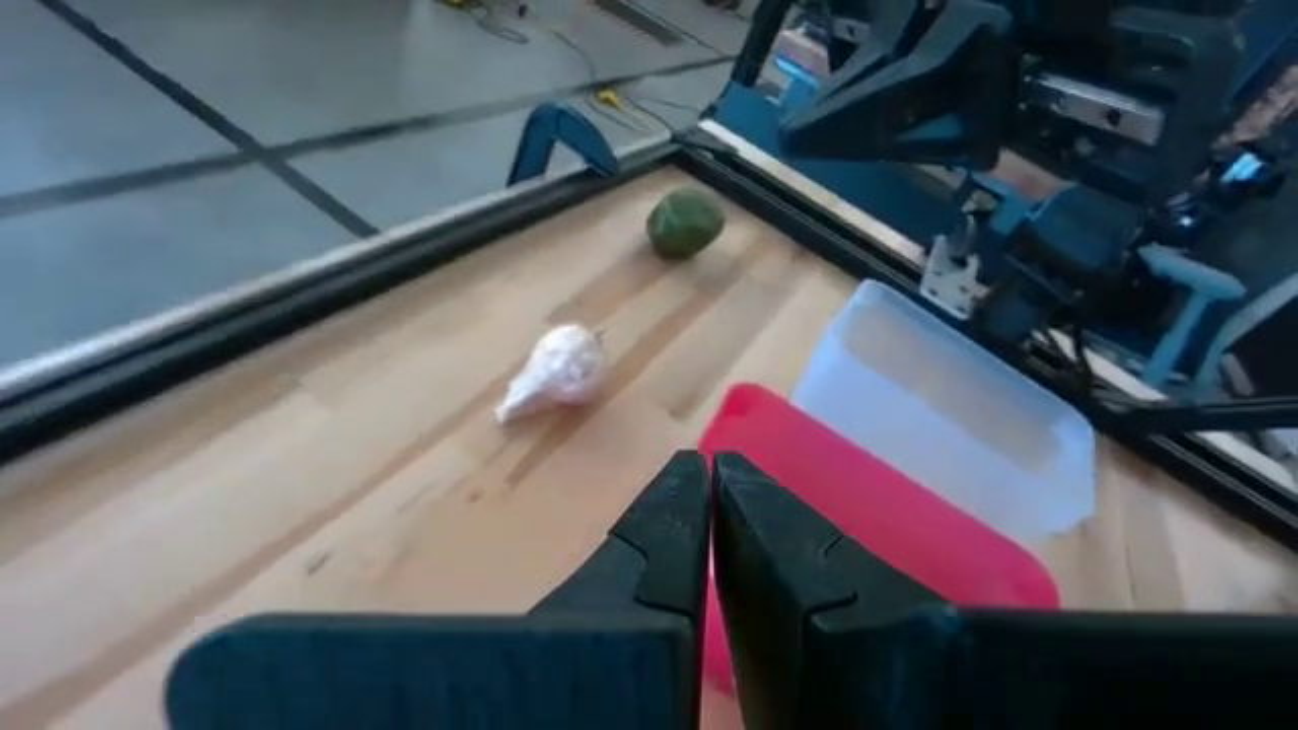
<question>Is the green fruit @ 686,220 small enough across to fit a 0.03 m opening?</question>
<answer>nope</answer>
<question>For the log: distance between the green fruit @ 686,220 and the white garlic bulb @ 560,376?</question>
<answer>0.225 m</answer>
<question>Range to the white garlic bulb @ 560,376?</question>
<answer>0.349 m</answer>
